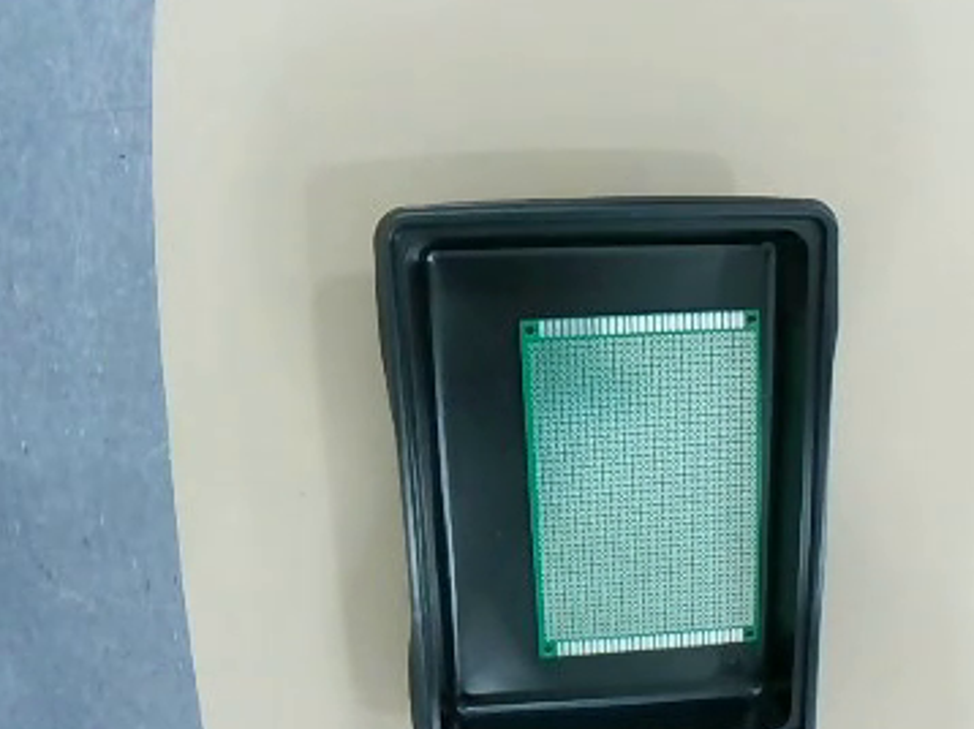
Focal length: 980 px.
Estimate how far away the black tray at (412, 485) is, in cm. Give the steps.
Actual span ~ 13.1 cm
Opposite edges: (403, 494), (824, 477)
Span in the image = sqrt((824 - 403)**2 + (494 - 477)**2) = 421 px
Distance from the camera = focal length * actual span / span in the image = 980 * 13.1 / 421 = 30.5 cm
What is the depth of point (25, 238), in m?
1.097
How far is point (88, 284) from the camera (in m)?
1.121
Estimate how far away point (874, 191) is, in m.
0.309
